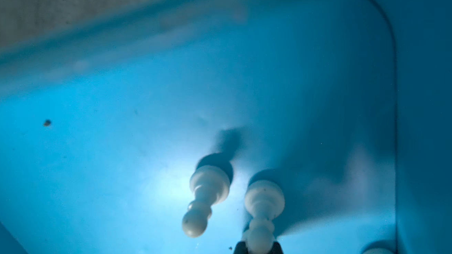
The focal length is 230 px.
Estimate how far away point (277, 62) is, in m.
0.07
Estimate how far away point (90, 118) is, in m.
0.09
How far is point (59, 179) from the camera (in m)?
0.10
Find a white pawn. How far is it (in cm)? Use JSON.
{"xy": [210, 180], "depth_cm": 8.6}
